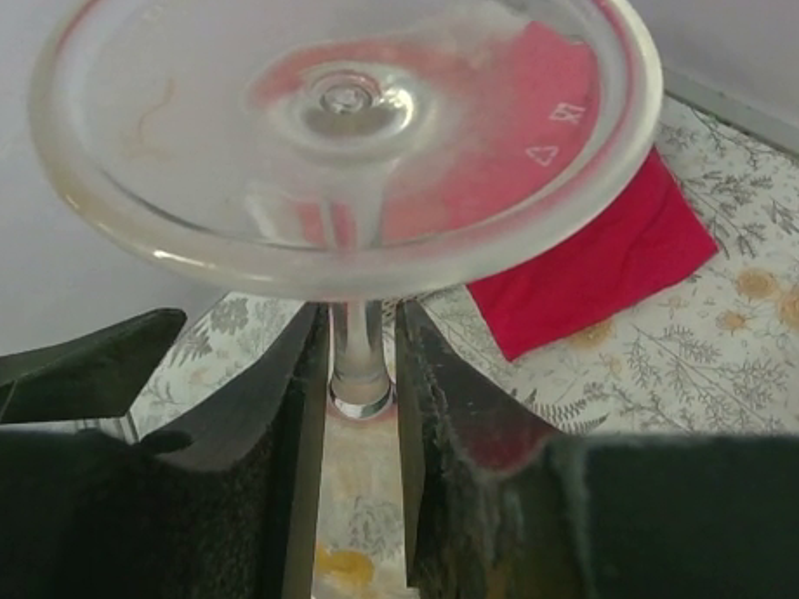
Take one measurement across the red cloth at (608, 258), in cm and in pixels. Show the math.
True size ≈ 21.0 cm
Endpoints: (497, 340), (686, 201)
Size in the image = sqrt((686 - 497)^2 + (340 - 201)^2) = 235 px
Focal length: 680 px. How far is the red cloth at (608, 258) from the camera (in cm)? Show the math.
Distance from the camera = focal length * true size / size in the image = 680 * 21.0 / 235 = 60.8 cm
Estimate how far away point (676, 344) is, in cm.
56.7
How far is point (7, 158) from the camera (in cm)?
71.3
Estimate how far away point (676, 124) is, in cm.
68.0
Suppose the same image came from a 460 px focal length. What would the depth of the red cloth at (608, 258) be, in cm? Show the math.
Distance from the camera = focal length * true size / size in the image = 460 * 21.0 / 235 = 41.1 cm
